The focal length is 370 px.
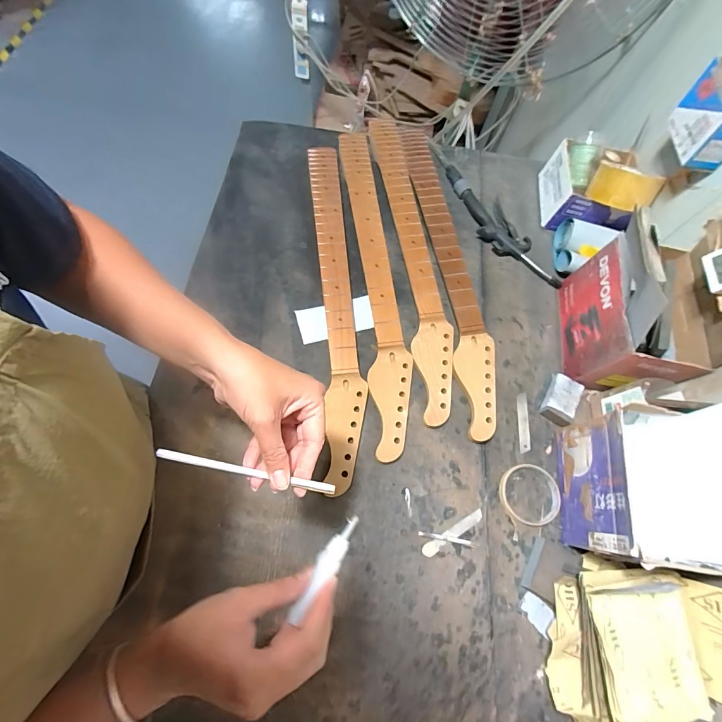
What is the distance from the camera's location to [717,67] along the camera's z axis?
1.644ft

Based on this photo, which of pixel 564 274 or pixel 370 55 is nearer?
pixel 564 274

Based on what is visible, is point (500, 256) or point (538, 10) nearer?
point (500, 256)

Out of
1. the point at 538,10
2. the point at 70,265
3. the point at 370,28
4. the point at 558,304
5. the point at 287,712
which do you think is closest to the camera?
the point at 70,265

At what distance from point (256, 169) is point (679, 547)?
2.944 ft

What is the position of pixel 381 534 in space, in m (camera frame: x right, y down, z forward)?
(0.029, 0.245, 0.519)

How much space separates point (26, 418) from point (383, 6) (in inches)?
89.55

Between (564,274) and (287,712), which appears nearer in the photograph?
(287,712)

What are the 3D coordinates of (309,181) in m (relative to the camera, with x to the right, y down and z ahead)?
(-0.101, -0.351, 0.721)

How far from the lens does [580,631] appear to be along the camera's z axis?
0.458 meters

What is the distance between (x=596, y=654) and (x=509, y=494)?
0.194 m

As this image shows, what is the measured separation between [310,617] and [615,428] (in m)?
0.406

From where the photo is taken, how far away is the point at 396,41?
5.196 feet

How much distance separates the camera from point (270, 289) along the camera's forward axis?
0.646 metres

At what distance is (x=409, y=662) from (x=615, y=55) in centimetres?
120.0

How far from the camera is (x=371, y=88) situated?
1513mm

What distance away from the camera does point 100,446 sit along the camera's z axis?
10.01 inches

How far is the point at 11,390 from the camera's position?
0.630ft

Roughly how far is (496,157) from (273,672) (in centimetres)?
92.7

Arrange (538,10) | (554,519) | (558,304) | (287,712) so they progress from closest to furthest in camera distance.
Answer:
1. (287,712)
2. (554,519)
3. (558,304)
4. (538,10)

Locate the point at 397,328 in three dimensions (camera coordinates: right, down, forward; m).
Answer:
(0.061, -0.054, 0.612)

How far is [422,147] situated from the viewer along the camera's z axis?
0.784 m

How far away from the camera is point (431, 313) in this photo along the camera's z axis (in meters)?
0.619
